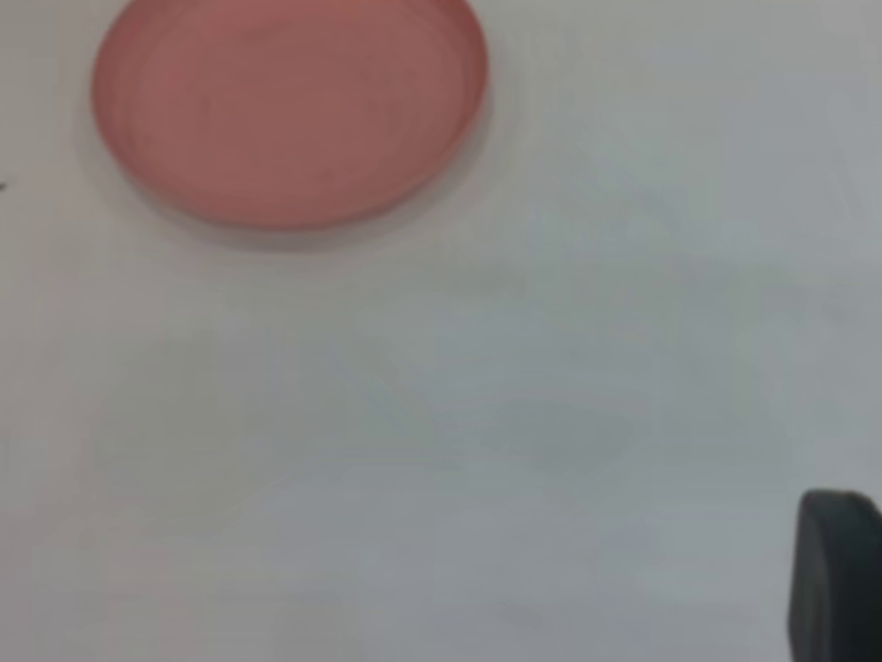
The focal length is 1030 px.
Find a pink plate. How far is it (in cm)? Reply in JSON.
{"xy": [289, 82], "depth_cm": 55.6}
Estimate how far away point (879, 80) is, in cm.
57.6
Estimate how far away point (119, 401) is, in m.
0.463
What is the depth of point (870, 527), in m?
0.114
